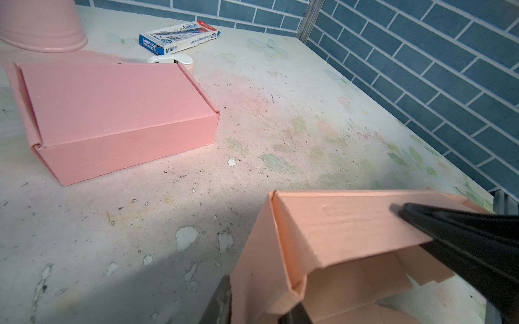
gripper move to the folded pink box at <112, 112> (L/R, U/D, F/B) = left: 123 millimetres, up: 63 millimetres, forward: 110 millimetres
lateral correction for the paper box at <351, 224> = right
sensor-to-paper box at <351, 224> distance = 83 millimetres
